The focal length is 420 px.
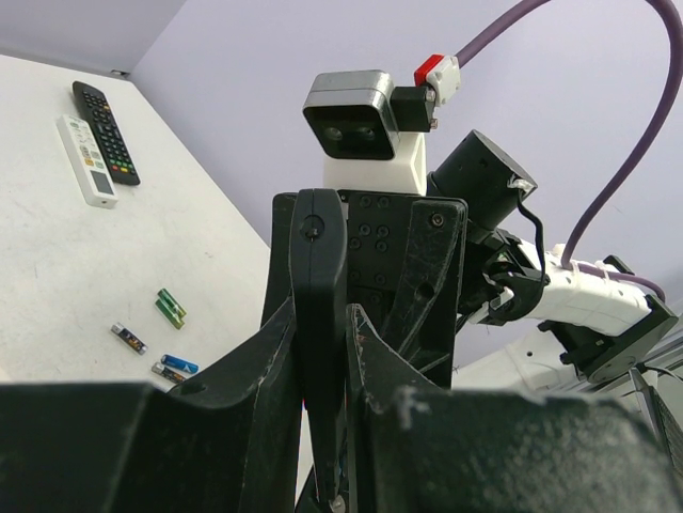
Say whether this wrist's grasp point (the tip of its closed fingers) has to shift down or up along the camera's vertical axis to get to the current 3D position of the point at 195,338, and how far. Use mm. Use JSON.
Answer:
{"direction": "down", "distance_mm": 80}

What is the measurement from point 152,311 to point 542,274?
42.4 centimetres

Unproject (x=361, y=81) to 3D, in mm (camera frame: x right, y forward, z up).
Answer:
(10, 196, 84)

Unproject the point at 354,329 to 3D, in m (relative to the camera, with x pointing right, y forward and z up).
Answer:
(0.004, 0.113, -0.018)

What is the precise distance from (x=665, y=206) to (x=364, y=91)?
74.1 cm

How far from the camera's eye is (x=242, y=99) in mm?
807

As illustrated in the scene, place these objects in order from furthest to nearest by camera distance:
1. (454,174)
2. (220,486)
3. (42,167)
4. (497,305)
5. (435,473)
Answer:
1. (42,167)
2. (497,305)
3. (454,174)
4. (220,486)
5. (435,473)

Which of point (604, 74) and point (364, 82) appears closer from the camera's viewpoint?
point (364, 82)

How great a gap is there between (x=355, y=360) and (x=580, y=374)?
47.5 cm

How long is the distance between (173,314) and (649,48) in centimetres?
81.0

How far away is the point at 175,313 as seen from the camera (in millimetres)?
516

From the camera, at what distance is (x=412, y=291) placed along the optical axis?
0.193 metres

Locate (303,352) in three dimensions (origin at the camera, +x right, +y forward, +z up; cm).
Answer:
(-0.9, 10.5, -2.3)

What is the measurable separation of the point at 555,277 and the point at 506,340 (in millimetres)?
514

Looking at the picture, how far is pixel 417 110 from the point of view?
19.6cm

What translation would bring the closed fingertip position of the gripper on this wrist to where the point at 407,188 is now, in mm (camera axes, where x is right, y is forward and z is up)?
(40, 70, 55)

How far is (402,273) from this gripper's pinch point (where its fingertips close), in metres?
0.059

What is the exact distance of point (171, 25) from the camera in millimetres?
806

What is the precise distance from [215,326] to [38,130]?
1.114 feet

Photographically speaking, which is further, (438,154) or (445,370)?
(438,154)

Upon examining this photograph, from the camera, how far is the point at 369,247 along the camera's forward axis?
22.0cm

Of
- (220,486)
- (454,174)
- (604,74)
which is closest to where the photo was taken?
(220,486)

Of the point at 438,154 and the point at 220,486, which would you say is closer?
the point at 220,486

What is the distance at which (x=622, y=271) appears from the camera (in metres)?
0.431

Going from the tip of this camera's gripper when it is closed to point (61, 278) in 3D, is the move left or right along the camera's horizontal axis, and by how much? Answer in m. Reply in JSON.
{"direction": "left", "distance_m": 0.284}

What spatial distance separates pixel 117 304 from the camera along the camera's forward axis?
1.537 ft

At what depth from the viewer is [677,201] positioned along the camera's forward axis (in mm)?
695
